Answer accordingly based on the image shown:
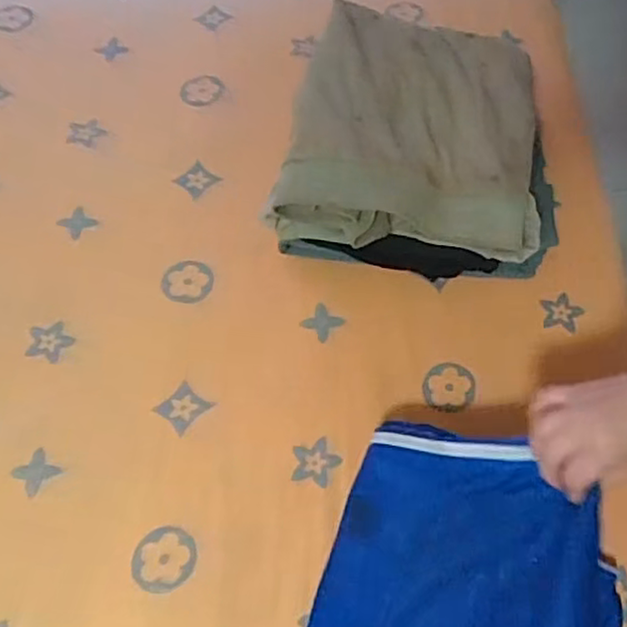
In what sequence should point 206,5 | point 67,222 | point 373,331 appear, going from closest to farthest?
point 373,331 → point 67,222 → point 206,5

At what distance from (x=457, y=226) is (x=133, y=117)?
49.4cm

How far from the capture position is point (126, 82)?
946 millimetres

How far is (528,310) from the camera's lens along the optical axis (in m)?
0.768

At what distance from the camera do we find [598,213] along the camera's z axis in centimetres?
134.9

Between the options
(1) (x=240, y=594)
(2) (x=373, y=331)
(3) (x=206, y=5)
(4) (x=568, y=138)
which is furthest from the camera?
(4) (x=568, y=138)

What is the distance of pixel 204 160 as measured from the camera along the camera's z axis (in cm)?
88.7

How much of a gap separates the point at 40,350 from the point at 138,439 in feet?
0.523

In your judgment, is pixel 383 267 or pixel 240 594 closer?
pixel 240 594

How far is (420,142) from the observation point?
2.308 feet

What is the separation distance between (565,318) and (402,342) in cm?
19.4

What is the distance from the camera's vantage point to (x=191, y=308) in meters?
0.810

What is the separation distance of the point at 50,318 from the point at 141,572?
302 millimetres

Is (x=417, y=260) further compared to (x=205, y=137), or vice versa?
(x=205, y=137)

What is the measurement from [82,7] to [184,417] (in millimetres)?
665

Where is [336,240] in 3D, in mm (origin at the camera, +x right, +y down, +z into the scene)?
(27, -82, 717)

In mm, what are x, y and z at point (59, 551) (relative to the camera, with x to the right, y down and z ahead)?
(-238, 220, 733)

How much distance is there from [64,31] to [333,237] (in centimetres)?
58.5

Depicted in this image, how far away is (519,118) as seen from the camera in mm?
728

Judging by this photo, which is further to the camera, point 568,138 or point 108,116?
point 568,138

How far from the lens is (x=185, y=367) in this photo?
31.04 inches

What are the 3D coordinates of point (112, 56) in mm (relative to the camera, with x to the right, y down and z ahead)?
(-285, -376, 964)

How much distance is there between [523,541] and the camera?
0.575 metres
